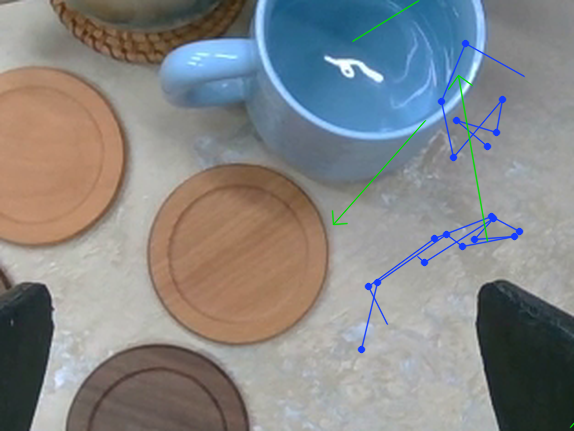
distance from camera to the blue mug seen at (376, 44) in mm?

Roughly 366mm

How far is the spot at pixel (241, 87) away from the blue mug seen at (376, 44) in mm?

Roughly 79mm

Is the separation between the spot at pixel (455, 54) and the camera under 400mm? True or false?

True

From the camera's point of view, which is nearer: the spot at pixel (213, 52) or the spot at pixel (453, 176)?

The spot at pixel (213, 52)

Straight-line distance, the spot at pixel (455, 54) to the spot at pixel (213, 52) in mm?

Roughly 106mm

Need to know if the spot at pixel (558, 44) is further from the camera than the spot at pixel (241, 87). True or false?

True

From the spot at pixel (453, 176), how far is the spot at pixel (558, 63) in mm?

Roughly 84mm

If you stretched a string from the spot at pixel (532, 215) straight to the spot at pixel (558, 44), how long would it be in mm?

Roughly 92mm

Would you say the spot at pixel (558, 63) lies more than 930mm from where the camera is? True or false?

False

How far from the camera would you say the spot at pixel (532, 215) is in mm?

Roughly 378mm

